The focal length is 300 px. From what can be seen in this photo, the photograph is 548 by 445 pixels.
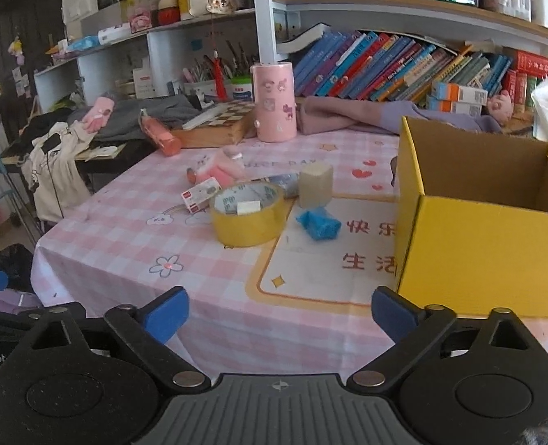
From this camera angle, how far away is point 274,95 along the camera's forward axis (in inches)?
22.10

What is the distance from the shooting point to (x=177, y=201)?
446 millimetres

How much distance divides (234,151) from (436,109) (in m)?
0.523

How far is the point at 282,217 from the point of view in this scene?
0.357m

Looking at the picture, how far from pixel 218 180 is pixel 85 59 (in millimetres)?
1003

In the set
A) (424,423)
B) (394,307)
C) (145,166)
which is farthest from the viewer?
(145,166)

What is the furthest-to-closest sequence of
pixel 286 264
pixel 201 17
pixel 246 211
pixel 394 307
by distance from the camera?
pixel 201 17 → pixel 246 211 → pixel 286 264 → pixel 394 307

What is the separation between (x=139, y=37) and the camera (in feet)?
2.747

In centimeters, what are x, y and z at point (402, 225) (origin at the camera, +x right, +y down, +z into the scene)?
(11.8, 0.3, 26.6)

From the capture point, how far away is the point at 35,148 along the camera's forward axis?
695 millimetres

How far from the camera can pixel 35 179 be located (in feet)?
2.296

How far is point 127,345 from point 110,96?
128.3cm

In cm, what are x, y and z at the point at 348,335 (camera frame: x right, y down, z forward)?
(6.3, 9.5, 24.3)

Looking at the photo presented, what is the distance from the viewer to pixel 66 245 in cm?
37.0

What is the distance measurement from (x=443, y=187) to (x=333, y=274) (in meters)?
0.216

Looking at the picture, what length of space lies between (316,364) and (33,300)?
3.945 ft

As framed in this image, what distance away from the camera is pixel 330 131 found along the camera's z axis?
65.3 cm

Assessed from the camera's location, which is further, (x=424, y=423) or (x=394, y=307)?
(x=394, y=307)

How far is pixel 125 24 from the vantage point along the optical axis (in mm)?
807

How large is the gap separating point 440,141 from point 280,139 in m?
0.339

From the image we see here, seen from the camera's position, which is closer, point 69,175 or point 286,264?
point 286,264

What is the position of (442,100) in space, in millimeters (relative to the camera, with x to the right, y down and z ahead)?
(405, -292, 620)
